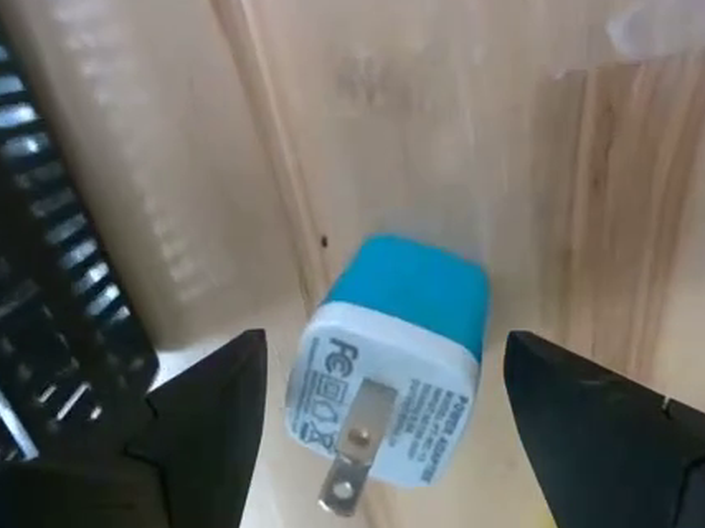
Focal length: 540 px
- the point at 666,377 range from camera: 11.8 cm
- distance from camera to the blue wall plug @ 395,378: 9.1 cm
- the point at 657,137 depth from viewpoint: 9.9 cm
